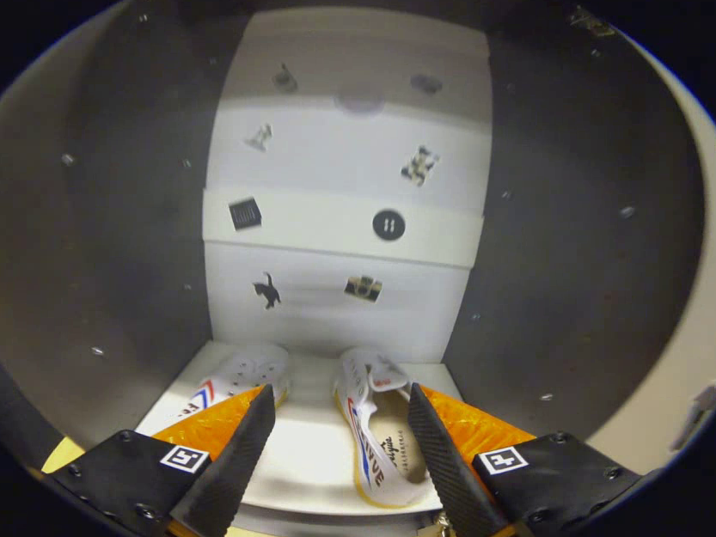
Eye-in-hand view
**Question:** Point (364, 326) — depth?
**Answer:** approximately 13.9 in

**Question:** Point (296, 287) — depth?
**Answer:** approximately 13.3 in

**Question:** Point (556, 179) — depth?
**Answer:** approximately 7.1 in

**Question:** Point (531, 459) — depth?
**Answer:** approximately 2.2 in

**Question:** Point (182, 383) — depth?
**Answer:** approximately 9.6 in

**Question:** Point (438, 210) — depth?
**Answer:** approximately 12.5 in

